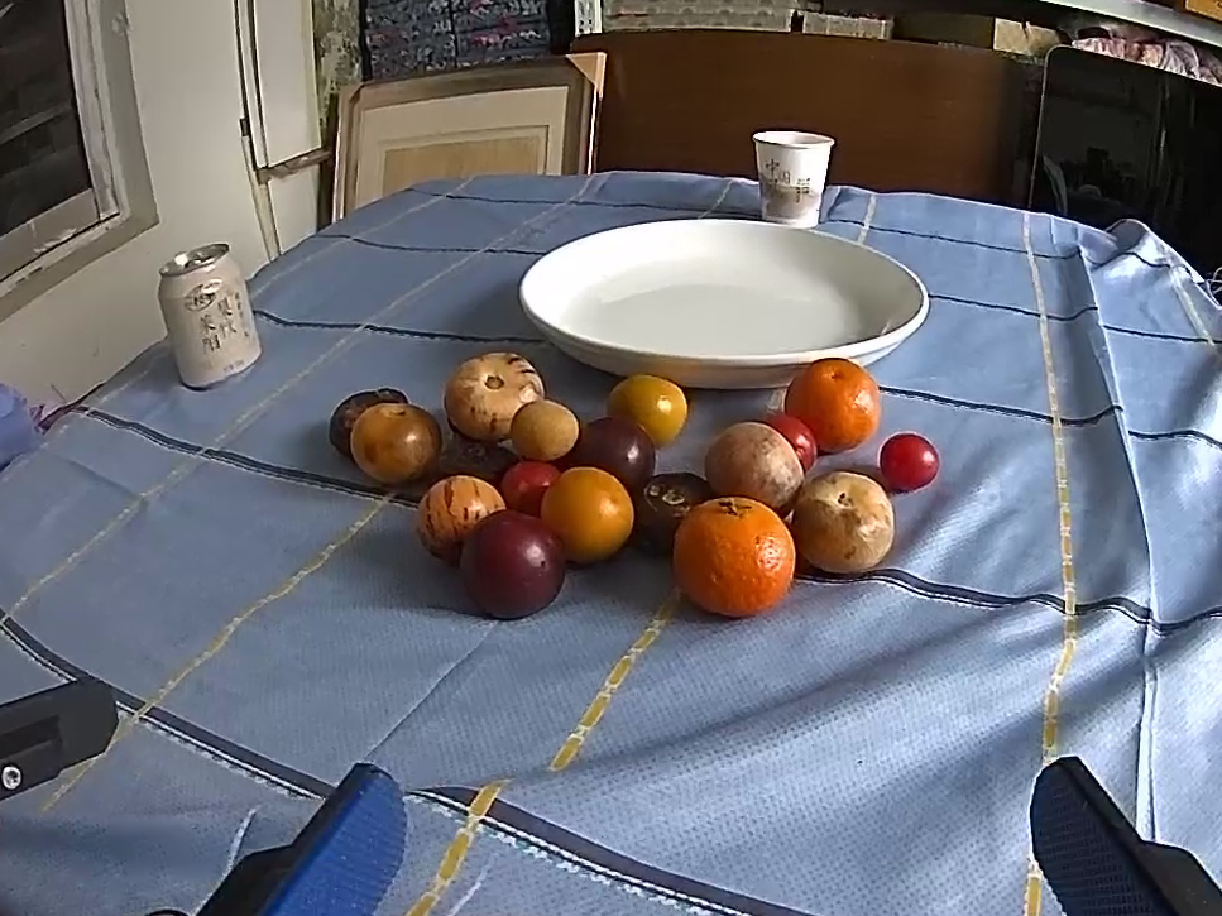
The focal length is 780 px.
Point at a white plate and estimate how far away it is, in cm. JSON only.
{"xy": [693, 301], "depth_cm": 52.0}
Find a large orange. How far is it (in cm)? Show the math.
Location: (734, 551)
Edge pixels: (672, 557), (795, 557)
Apparent size = 795 - 672 = 123 px
Physical size ≈ 4.5 cm
Distance = focal length * physical size / apparent size = 780 * 4.5 / 123 = 28.5 cm
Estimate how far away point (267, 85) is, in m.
1.265
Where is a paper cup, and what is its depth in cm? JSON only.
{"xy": [791, 158], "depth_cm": 63.3}
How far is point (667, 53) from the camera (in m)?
1.318
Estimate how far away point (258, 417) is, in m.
0.419
